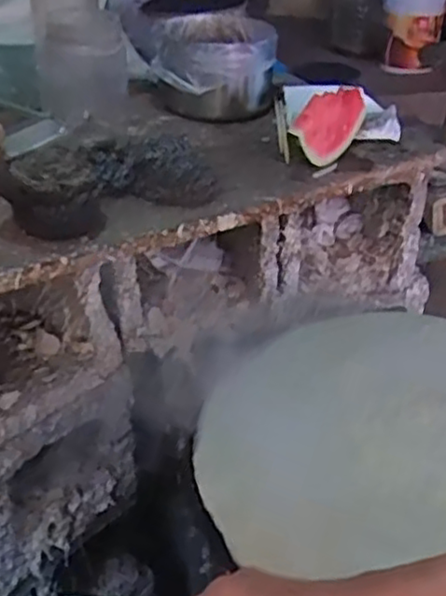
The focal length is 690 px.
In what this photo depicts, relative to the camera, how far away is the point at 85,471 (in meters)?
0.85

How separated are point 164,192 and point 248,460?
0.868ft

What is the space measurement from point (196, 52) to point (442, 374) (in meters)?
0.44

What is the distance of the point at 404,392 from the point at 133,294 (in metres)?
0.32

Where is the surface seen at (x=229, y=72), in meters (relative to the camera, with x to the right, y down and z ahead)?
(0.010, -0.260, 0.815)

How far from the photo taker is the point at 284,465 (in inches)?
22.30

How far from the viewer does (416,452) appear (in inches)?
22.79

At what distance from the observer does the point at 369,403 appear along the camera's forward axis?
0.63 m

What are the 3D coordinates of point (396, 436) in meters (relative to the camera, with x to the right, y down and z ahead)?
(0.153, 0.122, 0.593)

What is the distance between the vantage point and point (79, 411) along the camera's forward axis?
786 millimetres

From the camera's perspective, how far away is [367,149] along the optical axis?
79.9 cm

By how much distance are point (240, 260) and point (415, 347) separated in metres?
0.26

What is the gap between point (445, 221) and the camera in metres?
1.29

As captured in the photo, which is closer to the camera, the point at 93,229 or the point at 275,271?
the point at 93,229

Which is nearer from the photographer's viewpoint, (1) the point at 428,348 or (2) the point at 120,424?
(1) the point at 428,348

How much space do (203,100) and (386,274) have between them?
321mm

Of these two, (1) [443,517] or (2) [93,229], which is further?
(2) [93,229]

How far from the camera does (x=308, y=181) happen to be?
726mm

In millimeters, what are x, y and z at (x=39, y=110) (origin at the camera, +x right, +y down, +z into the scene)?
(-196, -201, 784)

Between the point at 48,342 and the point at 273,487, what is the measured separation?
0.35 meters

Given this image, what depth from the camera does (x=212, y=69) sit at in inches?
31.27

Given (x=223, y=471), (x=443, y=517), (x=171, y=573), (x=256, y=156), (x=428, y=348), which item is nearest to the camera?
(x=443, y=517)

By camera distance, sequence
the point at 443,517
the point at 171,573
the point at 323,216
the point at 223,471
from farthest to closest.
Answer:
the point at 171,573 > the point at 323,216 > the point at 223,471 > the point at 443,517
